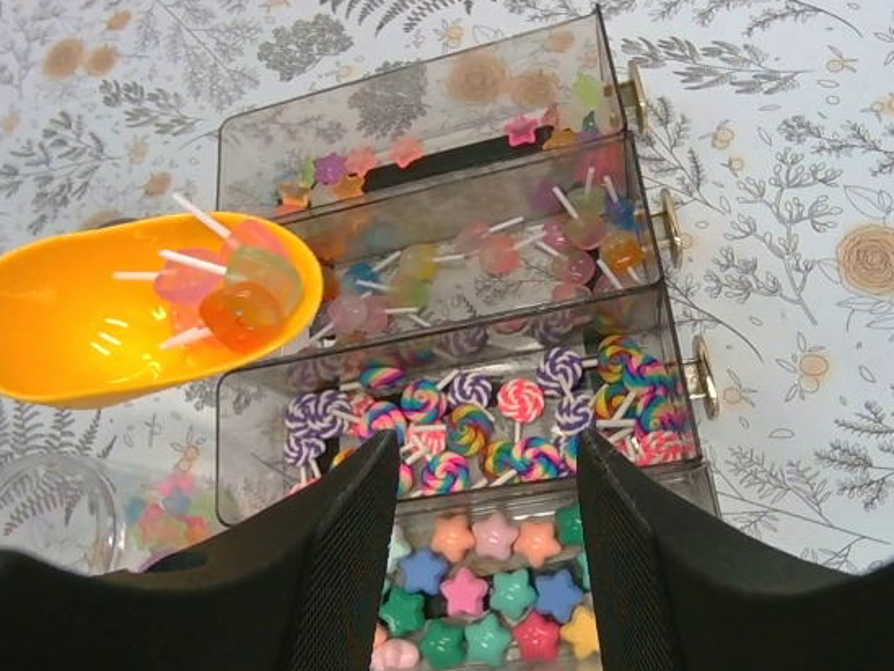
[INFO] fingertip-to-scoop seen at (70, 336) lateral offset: Left: 15 centimeters
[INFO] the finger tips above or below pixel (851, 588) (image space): Above
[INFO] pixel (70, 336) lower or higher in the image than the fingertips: Higher
